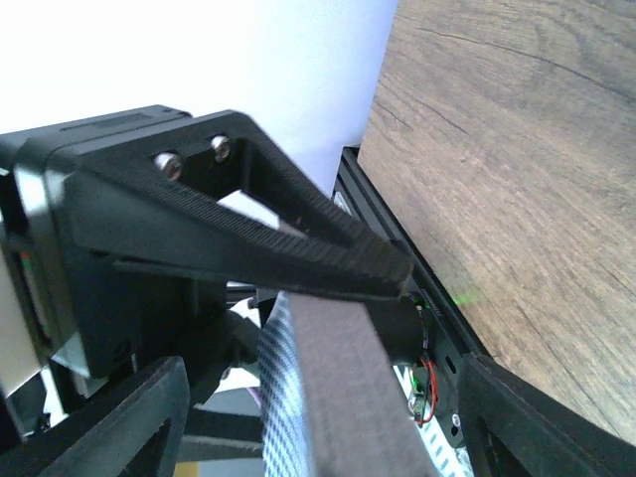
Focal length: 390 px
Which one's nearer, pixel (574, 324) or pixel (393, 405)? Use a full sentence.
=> Between pixel (574, 324) and pixel (393, 405), the one that comes first in depth is pixel (393, 405).
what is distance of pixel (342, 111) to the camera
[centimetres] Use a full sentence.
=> Relative to the camera, pixel (342, 111) sits at a depth of 54.4 cm.
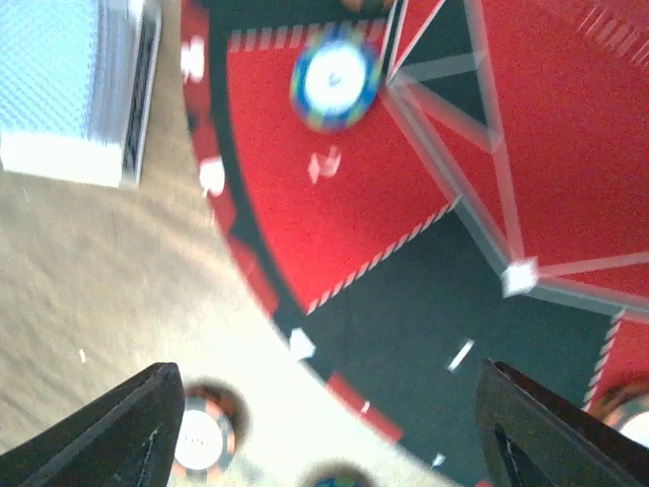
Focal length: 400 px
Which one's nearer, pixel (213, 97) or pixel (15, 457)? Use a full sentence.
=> Between pixel (213, 97) and pixel (15, 457), the one that comes first in depth is pixel (15, 457).
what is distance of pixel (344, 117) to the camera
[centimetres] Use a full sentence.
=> Relative to the camera, pixel (344, 117) sits at a depth of 17.9 cm.
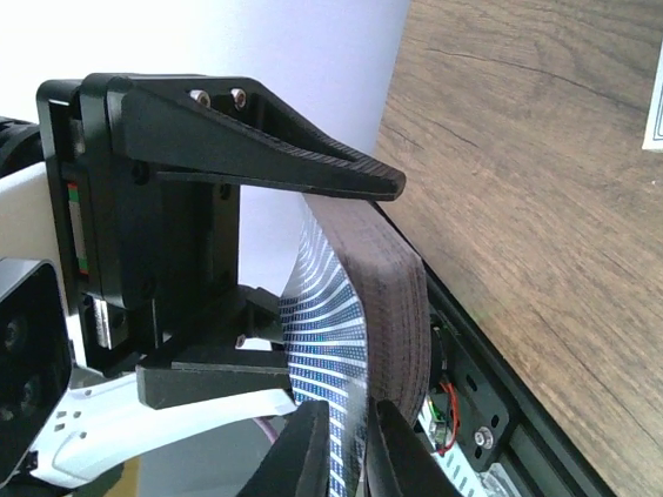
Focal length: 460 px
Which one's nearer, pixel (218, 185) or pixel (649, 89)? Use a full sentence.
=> Between pixel (218, 185) and pixel (649, 89), the one that comes first in depth is pixel (218, 185).
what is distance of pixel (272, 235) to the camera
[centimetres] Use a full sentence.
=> Relative to the camera, pixel (272, 235) sits at a depth of 65.7 cm.
